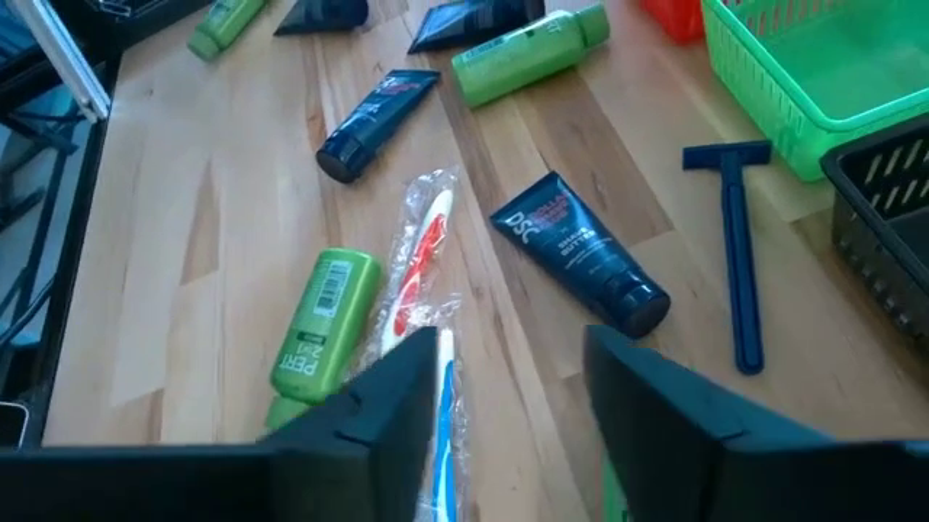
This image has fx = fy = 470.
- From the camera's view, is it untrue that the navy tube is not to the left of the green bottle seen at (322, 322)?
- No.
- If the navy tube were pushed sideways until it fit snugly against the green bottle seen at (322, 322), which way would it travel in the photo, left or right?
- Left.
